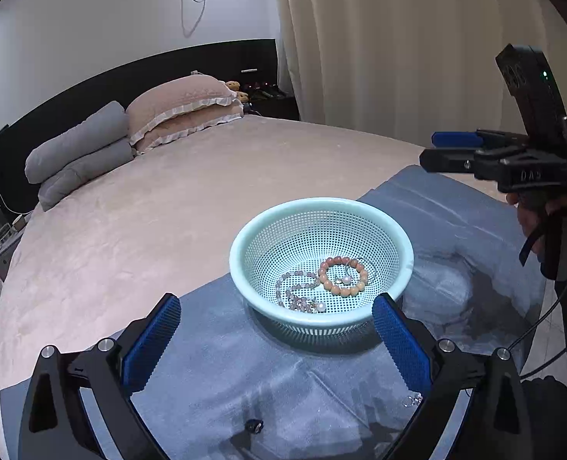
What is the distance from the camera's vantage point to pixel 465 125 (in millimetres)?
789

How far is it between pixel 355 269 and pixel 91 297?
44.1cm

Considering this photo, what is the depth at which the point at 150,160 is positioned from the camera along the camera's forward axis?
2.878 ft

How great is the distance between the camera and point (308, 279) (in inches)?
12.24

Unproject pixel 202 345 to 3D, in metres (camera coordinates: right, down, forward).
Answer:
(-0.094, 0.136, 0.244)

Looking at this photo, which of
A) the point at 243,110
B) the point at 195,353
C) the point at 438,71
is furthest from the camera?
the point at 243,110

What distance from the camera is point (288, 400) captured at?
0.19m

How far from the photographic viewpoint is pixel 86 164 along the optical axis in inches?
31.78

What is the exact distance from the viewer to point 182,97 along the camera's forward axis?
104.9 centimetres

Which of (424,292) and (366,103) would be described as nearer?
(424,292)

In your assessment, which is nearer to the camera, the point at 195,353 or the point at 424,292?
the point at 195,353

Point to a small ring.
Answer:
(413, 401)

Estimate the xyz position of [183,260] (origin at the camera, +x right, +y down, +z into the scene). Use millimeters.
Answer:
(-162, 50, 363)

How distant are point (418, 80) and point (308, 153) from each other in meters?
0.81

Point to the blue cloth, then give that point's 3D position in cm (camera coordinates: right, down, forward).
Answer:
(237, 363), at (-4.9, 14.6, 22.6)

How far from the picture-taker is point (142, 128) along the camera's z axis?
3.251ft

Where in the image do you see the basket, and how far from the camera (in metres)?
(320, 208), 0.338 metres

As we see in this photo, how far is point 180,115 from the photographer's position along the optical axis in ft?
3.59

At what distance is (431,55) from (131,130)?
1532 millimetres

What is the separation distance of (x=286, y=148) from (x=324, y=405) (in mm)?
693
